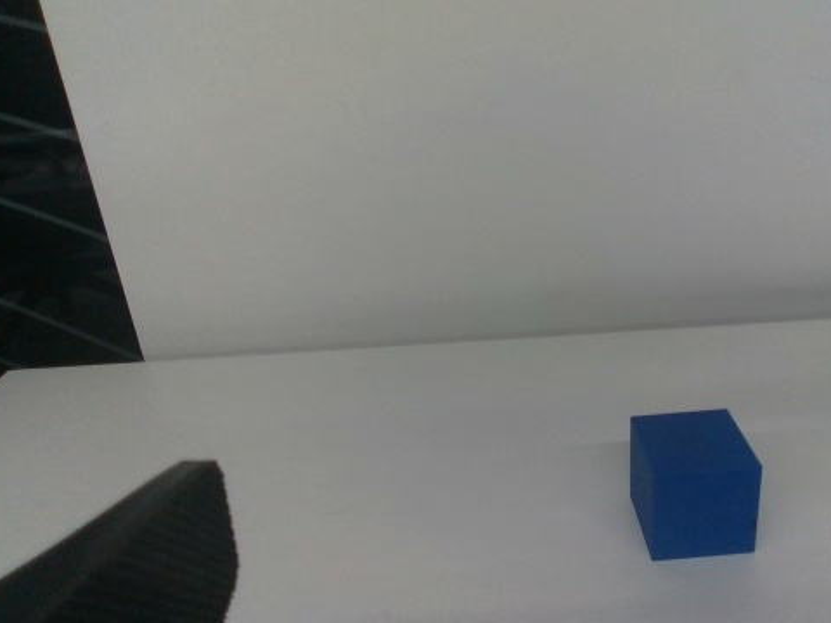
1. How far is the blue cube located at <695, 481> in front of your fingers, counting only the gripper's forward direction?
20.1 cm
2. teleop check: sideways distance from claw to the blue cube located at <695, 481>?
Right 8.1 cm
